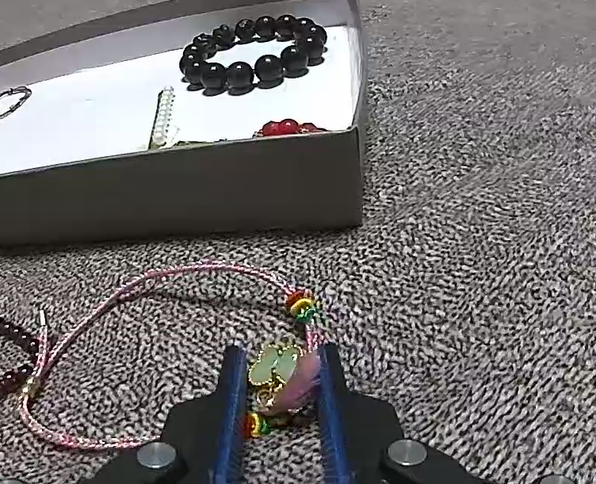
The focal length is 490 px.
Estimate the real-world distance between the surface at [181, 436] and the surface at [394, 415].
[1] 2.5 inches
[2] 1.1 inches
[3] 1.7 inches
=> 3
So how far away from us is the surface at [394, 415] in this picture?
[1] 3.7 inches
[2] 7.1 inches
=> 1
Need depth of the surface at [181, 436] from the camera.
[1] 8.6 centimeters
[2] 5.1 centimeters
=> 1
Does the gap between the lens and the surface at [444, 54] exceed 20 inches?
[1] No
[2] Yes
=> 1
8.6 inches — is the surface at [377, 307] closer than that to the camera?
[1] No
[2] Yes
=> 2
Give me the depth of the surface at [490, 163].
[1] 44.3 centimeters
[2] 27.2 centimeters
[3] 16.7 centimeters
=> 3
